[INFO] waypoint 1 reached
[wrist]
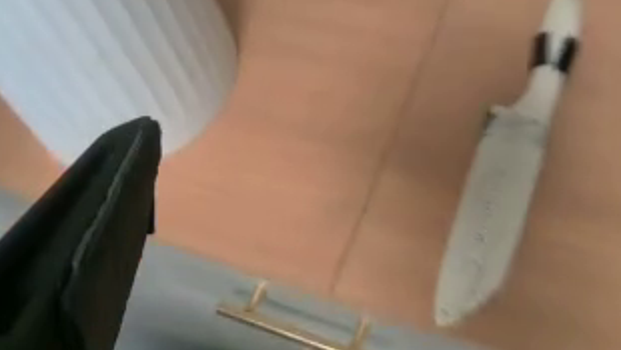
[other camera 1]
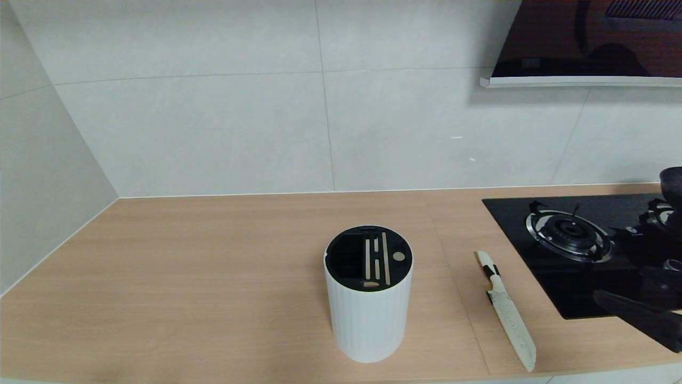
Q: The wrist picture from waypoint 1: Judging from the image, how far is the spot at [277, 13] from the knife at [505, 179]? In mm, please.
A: around 236 mm
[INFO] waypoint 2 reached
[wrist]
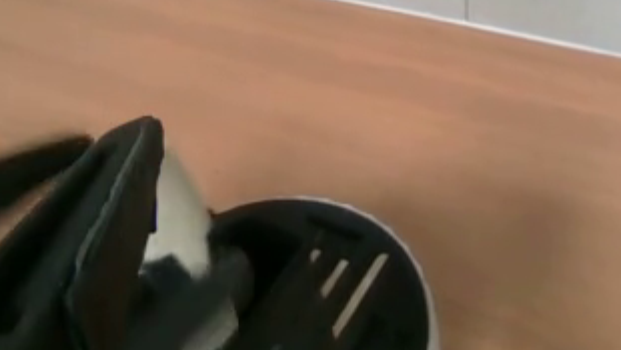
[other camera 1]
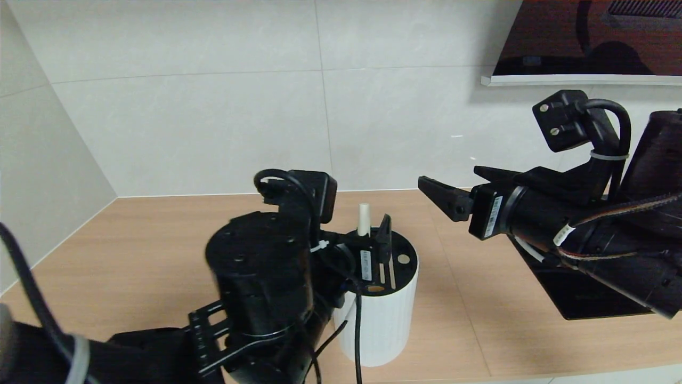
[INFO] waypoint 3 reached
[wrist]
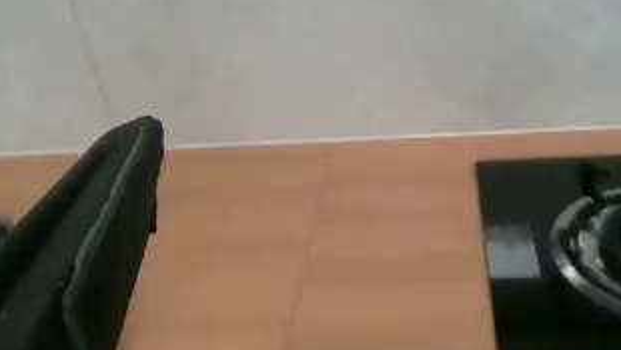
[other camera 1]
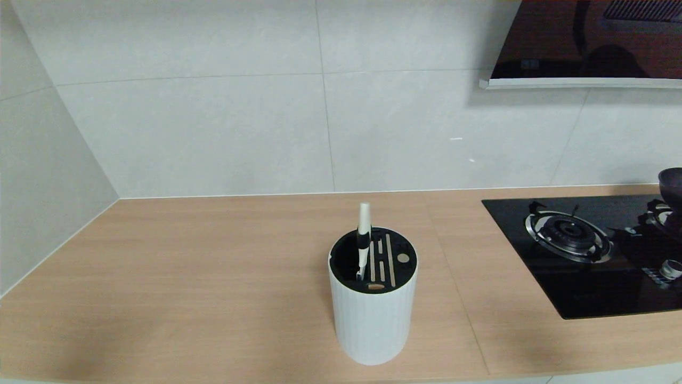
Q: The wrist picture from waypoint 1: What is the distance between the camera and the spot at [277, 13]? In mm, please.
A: around 537 mm
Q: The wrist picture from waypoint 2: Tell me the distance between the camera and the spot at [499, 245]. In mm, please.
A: around 549 mm
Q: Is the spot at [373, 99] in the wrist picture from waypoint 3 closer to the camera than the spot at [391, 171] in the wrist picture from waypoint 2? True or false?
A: false
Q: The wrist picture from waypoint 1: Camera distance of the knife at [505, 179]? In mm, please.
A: around 421 mm
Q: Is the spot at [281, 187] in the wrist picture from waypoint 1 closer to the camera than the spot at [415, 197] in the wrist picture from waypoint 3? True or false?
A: true
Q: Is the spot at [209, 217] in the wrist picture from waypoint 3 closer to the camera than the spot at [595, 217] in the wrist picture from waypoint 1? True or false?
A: false
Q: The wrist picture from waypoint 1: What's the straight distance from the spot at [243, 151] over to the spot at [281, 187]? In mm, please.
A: around 42 mm
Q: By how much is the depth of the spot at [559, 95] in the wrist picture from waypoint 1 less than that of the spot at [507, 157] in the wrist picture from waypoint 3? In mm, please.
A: 389 mm
